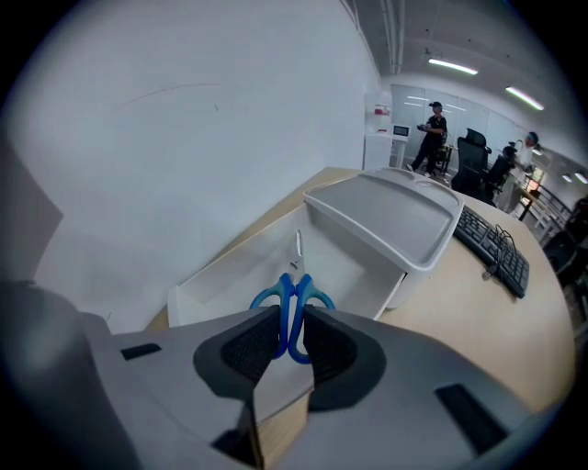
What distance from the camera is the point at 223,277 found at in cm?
17.4

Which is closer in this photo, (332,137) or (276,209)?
(276,209)

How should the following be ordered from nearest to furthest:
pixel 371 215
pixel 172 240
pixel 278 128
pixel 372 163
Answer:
pixel 371 215
pixel 172 240
pixel 278 128
pixel 372 163

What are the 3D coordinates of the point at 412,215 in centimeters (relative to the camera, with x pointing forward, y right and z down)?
(14.4, 15.1, -3.0)

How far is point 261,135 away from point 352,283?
0.345m

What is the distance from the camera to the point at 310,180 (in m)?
0.493

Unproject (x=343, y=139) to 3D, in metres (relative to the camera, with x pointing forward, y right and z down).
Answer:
(0.694, 0.293, -0.590)

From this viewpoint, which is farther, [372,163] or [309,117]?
[372,163]

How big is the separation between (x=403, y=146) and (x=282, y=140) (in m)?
2.694

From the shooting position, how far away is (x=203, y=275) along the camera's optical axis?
0.156 meters

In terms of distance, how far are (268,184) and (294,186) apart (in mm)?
122

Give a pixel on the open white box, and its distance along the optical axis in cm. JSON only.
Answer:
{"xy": [231, 276], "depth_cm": 18.0}

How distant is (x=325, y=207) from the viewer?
17.6 centimetres

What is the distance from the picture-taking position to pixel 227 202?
0.853ft

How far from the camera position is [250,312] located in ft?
0.267

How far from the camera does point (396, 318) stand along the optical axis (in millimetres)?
130

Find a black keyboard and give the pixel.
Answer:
(495, 247)

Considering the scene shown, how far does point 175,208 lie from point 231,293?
0.527 ft

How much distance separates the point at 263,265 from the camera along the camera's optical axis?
20.6cm
